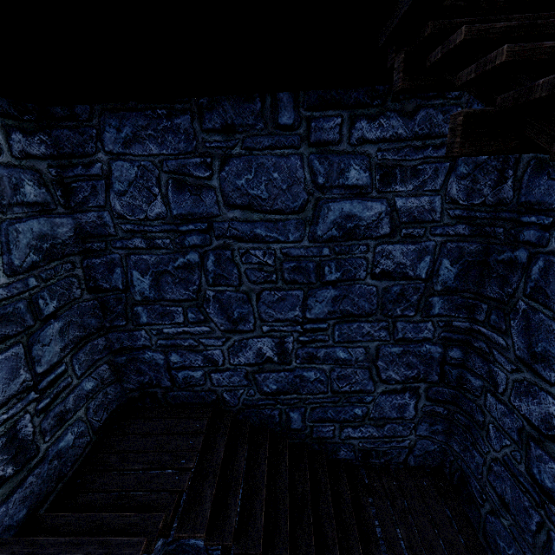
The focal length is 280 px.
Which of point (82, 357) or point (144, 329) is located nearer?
point (82, 357)

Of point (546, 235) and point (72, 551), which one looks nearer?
point (72, 551)

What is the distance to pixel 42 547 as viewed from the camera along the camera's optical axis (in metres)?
2.72

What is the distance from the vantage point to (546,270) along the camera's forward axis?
10.3ft

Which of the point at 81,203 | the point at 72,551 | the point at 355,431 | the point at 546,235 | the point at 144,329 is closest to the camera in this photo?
the point at 72,551

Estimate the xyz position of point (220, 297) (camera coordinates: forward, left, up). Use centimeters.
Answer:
(438, 90, -32)

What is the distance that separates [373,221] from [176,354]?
383 centimetres

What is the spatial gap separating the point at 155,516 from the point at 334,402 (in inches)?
121

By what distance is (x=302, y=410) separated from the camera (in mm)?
5082

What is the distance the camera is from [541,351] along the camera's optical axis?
127 inches

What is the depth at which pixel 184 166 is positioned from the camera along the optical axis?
375cm

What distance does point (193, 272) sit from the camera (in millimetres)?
4254

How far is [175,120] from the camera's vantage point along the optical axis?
3576 mm

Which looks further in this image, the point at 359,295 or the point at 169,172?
the point at 359,295

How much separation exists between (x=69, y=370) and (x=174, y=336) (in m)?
1.44

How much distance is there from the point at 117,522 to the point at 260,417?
8.32 feet

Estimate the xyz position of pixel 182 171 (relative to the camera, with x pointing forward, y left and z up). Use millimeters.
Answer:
(3773, 1291, 1445)

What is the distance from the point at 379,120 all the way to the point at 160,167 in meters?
2.93

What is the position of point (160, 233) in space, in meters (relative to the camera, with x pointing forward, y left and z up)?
(4.07, 1.71, 0.64)

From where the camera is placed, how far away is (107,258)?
420 cm

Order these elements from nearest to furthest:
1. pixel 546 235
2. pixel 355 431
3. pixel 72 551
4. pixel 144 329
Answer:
pixel 72 551 < pixel 546 235 < pixel 144 329 < pixel 355 431

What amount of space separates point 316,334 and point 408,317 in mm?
1477

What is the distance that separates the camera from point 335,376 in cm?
482
